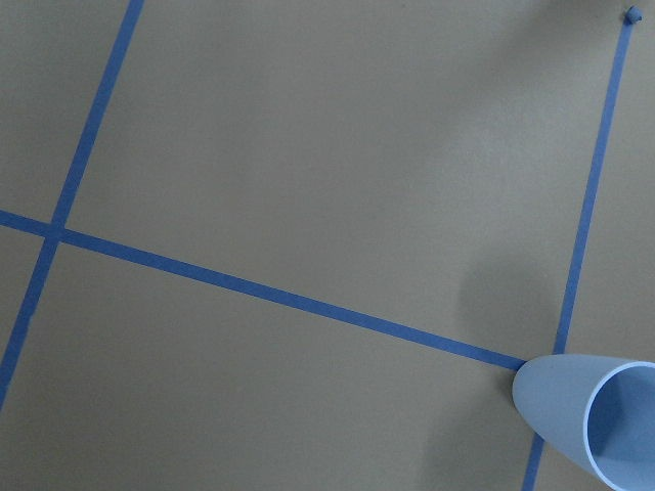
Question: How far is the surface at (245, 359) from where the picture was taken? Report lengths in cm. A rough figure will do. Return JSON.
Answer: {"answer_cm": 35}

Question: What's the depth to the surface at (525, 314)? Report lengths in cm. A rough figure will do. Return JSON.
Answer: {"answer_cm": 39}

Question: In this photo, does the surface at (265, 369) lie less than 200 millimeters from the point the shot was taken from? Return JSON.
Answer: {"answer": false}

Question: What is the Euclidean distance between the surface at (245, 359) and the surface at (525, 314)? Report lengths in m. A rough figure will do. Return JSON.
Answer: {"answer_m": 0.23}

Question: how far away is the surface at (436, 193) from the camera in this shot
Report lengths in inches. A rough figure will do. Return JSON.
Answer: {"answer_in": 15}

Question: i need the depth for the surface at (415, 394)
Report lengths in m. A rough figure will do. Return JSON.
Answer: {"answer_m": 0.37}

